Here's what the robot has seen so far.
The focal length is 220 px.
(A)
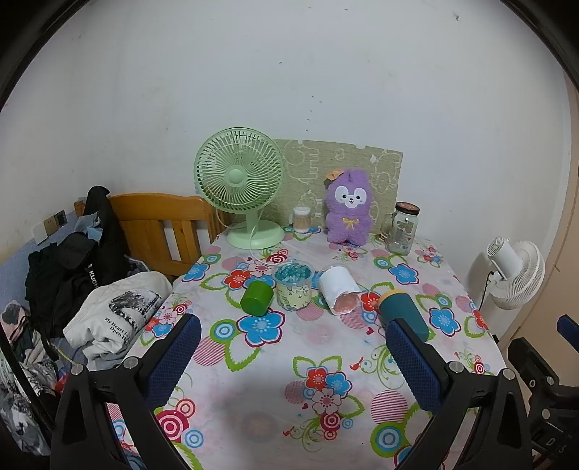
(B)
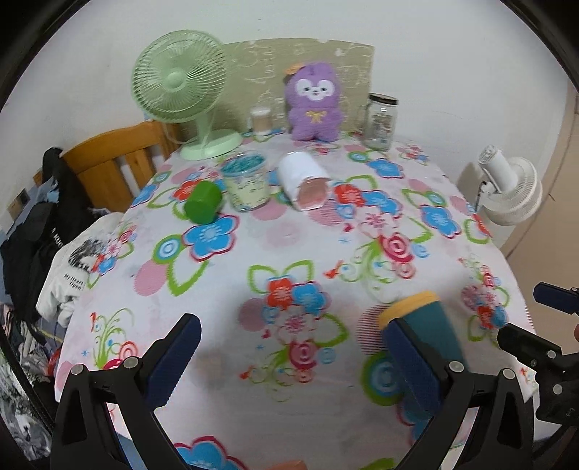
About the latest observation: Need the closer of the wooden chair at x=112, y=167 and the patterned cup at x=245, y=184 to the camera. The patterned cup
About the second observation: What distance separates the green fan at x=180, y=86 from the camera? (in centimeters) 30 centimetres
